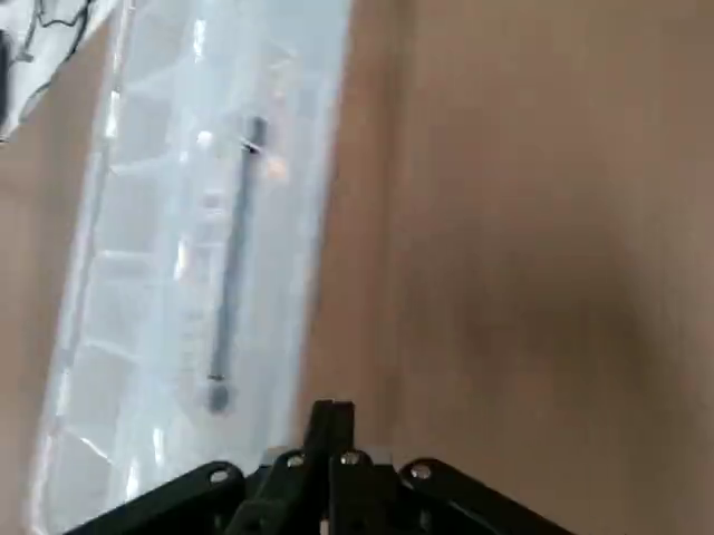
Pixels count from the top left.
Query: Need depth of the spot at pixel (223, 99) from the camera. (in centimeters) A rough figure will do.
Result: The depth is 24 cm.
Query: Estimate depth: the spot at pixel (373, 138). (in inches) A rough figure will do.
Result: It's about 10 in away.
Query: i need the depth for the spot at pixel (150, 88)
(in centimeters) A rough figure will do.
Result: It's 29 cm away.
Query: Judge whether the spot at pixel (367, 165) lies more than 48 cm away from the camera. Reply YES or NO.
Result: NO
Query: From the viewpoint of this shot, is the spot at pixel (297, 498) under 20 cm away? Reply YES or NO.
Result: YES
